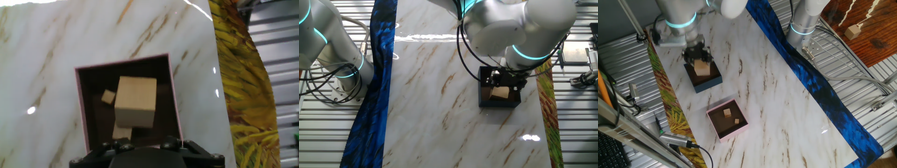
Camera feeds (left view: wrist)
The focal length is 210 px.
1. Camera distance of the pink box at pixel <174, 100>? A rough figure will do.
34 centimeters.
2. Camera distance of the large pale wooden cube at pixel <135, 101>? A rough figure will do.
31 centimeters.
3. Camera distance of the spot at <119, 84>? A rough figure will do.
32 centimeters.
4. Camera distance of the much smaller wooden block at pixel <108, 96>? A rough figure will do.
36 centimeters.
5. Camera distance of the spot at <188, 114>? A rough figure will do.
38 centimeters.
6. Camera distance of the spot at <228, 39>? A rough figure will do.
38 centimeters.
